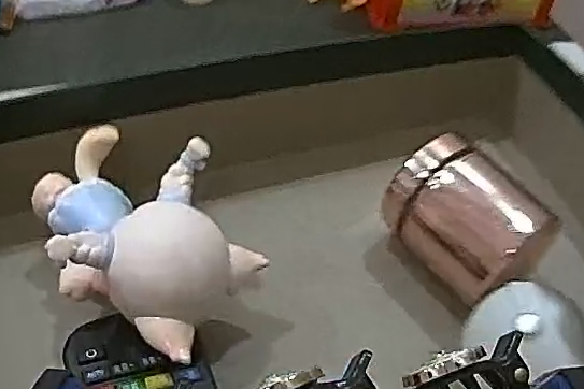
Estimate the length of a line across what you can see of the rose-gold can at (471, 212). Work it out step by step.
Physical size ≈ 4.5 cm
Opposite edges: (423, 265), (508, 173)
Apparent size = √((508 - 423)² + (265 - 173)²) = 125 px
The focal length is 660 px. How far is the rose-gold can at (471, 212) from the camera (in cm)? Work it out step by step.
Distance from the camera = focal length · physical size / apparent size = 660 · 4.5 / 125 = 23.8 cm
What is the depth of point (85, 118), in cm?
22.7
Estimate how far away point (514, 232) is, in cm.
21.5
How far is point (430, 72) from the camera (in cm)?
28.2
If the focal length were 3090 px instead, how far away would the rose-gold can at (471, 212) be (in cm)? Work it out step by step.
Distance from the camera = focal length · physical size / apparent size = 3090 · 4.5 / 125 = 111.2 cm
